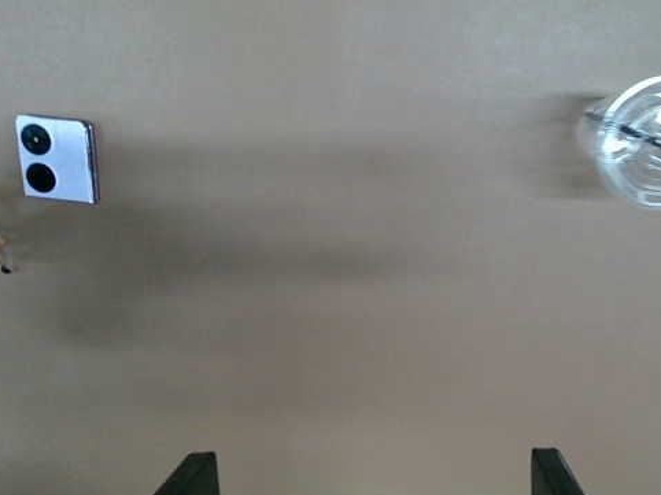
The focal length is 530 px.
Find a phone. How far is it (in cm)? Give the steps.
Position in the image: (58, 161)
Opposite edges: (56, 118), (56, 199)
Apparent span = 199 - 118 = 81 px
Physical span ~ 8.4 cm
Depth = focal length * physical span / apparent span = 530 * 8.4 / 81 = 55.0 cm
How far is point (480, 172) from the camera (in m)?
0.541
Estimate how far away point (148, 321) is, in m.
0.618
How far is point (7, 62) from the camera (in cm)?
53.3
